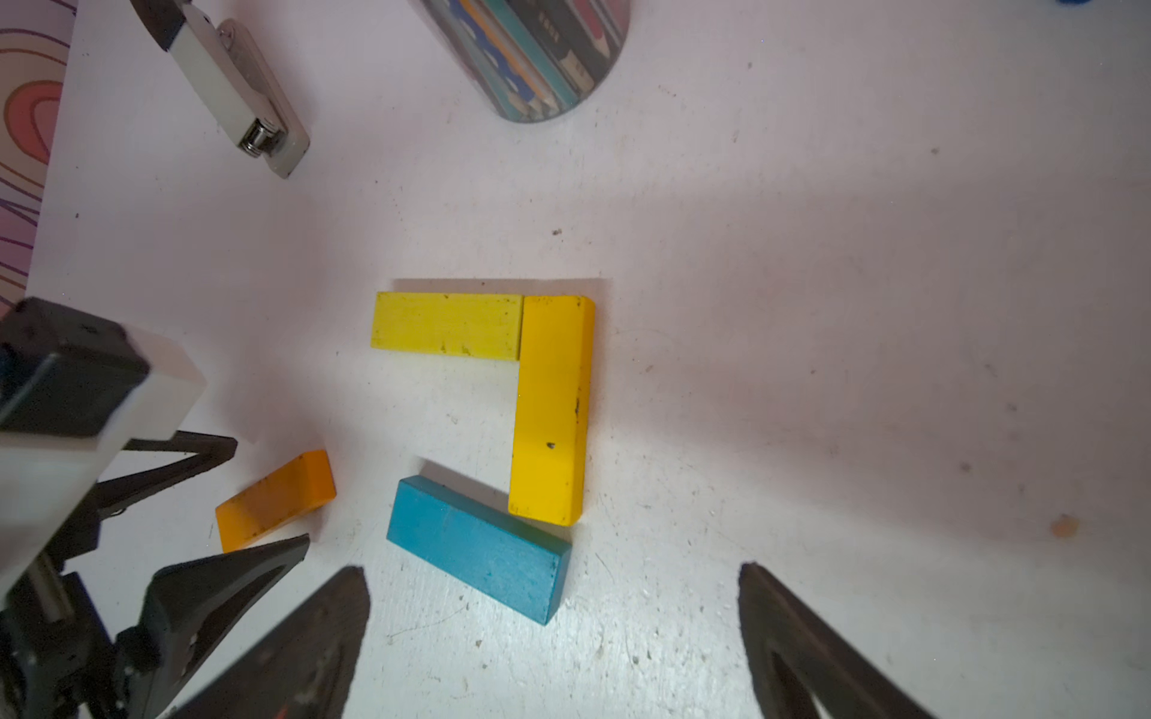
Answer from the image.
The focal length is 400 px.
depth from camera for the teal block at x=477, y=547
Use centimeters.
approximately 18.5 centimeters
